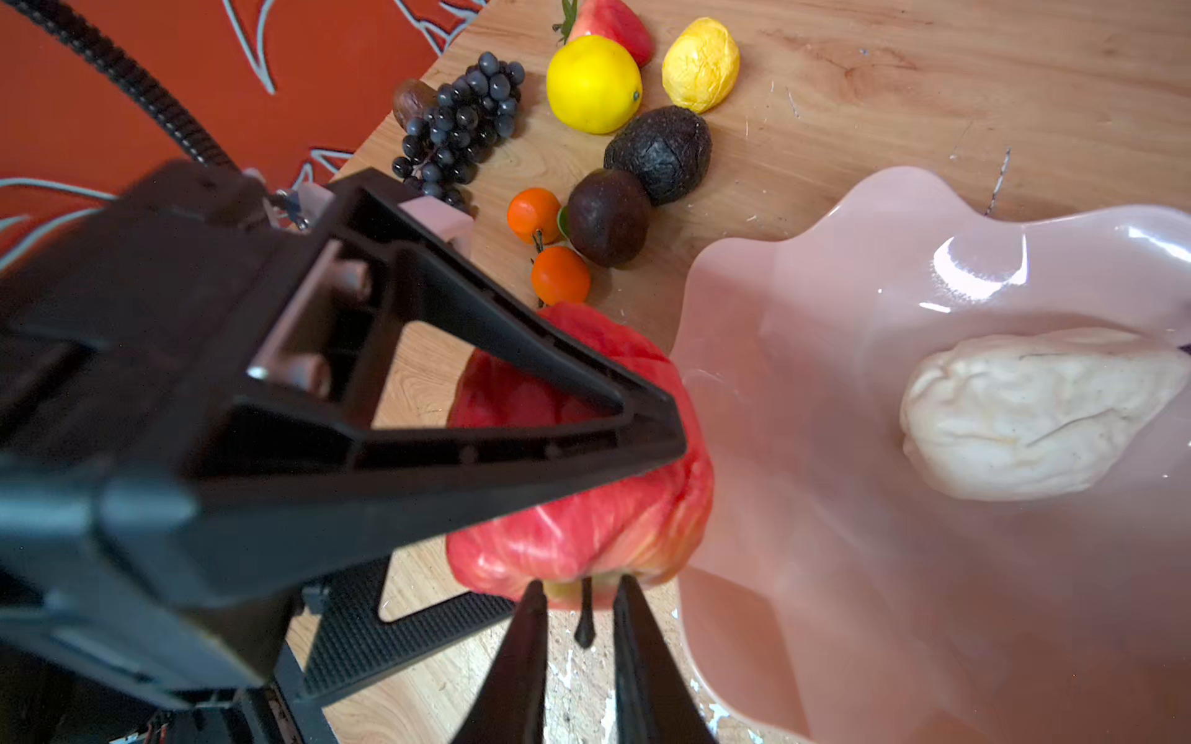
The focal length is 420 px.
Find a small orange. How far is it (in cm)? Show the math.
Location: (560, 274)
Edges: (531, 277), (589, 272)
Size in pixels = sqrt((589 - 531)**2 + (277 - 272)**2) = 58 px
Physical size ~ 4.1 cm
Distance from the camera = focal length * physical size / size in pixels = 420 * 4.1 / 58 = 29.7 cm
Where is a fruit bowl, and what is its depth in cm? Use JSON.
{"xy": [891, 613], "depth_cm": 18.8}
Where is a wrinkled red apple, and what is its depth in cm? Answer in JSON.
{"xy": [630, 525], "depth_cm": 8.7}
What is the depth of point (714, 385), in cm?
22.8
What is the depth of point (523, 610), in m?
0.08
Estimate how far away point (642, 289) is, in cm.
30.3
